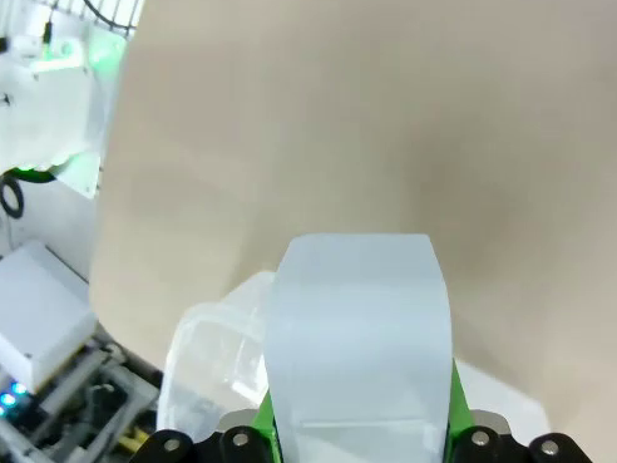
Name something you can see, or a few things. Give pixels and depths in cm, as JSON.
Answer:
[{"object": "clock", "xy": [359, 343], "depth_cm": 9.9}]

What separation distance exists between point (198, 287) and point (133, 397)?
71.64 inches

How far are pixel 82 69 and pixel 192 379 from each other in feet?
1.35

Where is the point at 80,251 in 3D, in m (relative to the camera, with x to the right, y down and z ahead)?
(-1.011, 0.080, 1.844)

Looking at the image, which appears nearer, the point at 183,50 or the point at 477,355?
the point at 183,50

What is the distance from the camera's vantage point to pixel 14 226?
76.93 inches

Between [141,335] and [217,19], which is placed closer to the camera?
[217,19]

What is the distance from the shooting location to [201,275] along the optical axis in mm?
411

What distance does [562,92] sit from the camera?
0.26m

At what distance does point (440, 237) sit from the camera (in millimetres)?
325

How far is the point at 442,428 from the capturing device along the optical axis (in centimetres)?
10.2

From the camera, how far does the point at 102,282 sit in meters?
0.46

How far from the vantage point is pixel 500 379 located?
1.172ft

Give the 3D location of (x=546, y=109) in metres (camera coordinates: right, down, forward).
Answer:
(0.156, -0.082, 0.265)

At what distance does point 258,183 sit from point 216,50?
0.359 feet

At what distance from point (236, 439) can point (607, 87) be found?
11.67 inches

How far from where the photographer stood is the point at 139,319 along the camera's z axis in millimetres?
464

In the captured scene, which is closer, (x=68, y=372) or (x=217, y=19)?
(x=217, y=19)
